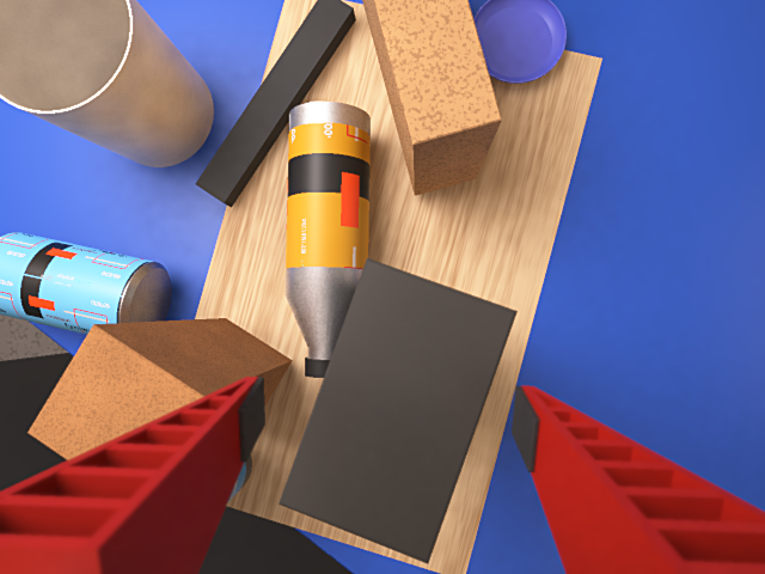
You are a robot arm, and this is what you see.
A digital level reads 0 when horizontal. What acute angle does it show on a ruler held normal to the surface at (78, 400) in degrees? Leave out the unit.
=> 90
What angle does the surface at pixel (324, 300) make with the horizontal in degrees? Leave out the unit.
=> 25
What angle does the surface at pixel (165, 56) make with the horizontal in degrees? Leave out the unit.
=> 88
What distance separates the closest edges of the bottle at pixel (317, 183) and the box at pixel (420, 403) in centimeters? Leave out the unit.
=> 1.4
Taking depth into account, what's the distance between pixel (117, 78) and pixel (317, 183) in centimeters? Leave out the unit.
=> 13.5
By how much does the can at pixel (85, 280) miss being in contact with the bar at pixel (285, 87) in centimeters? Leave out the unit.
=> 6.7
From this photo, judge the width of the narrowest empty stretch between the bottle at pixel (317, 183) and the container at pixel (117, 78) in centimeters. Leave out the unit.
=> 7.5
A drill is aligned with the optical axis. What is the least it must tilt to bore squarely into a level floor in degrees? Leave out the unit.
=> 5
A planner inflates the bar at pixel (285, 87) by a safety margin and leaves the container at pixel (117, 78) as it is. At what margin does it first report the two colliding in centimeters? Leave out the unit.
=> 2.2
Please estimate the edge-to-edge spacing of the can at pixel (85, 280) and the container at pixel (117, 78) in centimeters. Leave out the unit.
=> 7.6
